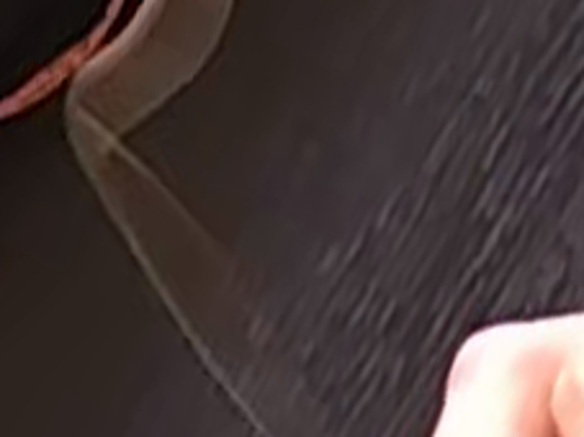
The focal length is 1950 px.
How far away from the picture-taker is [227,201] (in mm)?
312

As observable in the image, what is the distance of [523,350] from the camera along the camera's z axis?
0.851 ft

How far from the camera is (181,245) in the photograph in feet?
1.002

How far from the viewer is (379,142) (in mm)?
329

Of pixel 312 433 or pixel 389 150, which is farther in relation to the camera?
pixel 389 150

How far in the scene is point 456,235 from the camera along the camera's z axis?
0.325 m

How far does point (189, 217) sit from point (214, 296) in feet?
0.044

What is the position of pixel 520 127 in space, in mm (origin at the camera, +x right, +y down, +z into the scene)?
(39, -15, 338)

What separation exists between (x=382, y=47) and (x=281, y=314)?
5.7cm

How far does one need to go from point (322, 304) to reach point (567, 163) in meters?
0.053

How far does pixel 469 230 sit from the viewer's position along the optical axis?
0.326 meters

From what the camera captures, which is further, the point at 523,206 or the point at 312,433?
the point at 523,206

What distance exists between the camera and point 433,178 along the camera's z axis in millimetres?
329

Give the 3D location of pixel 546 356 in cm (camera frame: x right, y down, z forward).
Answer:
(3.3, 1.8, 25.8)

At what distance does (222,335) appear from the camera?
0.995 ft

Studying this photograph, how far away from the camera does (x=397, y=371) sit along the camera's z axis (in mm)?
308

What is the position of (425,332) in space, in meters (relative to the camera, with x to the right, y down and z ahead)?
(0.021, 0.018, 0.314)

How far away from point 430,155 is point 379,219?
0.017 m

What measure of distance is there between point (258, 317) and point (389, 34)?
0.205 feet

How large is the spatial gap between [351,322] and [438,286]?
0.017 metres
